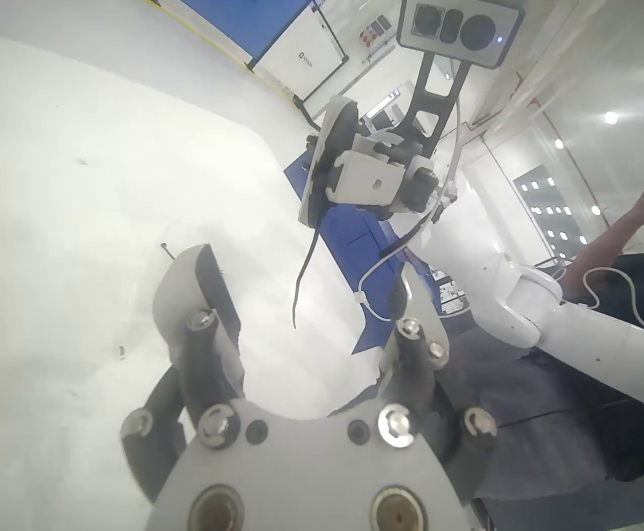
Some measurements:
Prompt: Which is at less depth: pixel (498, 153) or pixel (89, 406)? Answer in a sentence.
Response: Pixel (89, 406) is nearer the lens.

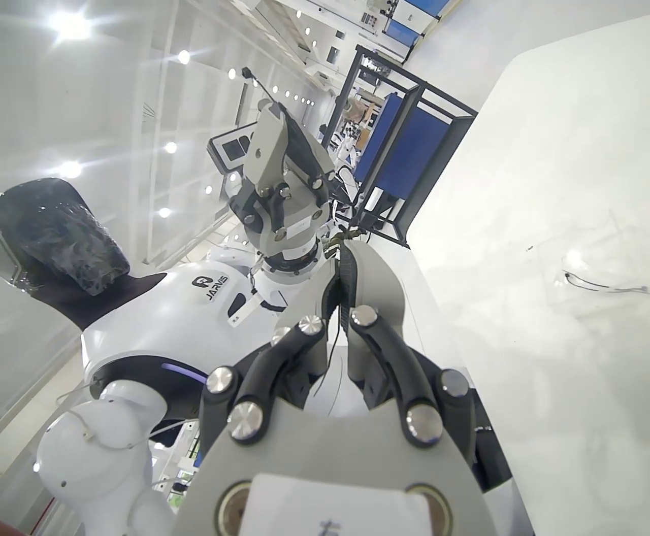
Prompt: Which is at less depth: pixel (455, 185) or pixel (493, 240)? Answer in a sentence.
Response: Pixel (493, 240) is nearer the lens.

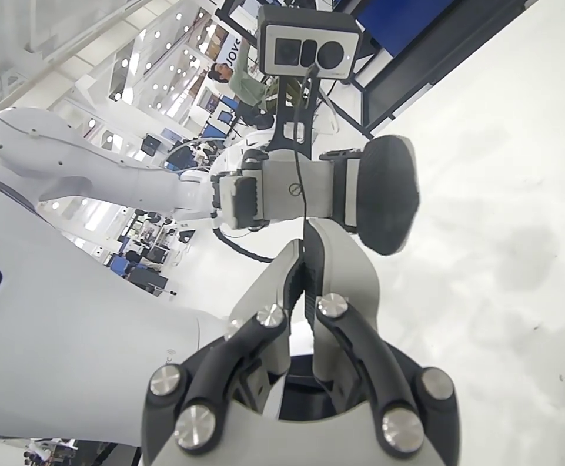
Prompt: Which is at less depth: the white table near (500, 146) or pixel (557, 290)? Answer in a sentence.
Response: Pixel (557, 290) is nearer the lens.

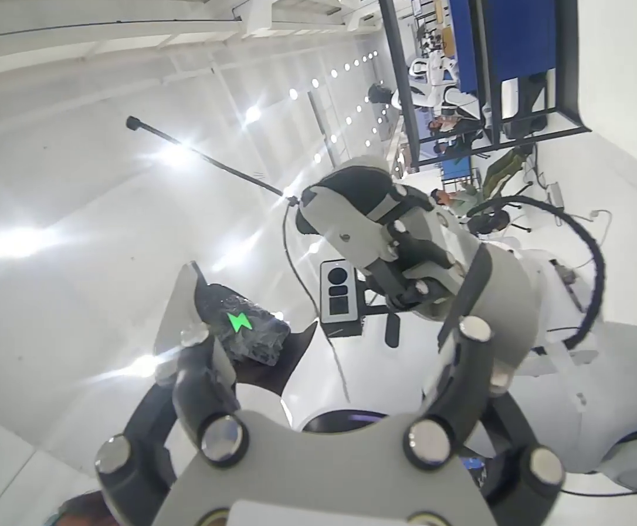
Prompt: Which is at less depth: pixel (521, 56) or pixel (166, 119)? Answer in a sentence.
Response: Pixel (521, 56) is nearer the lens.

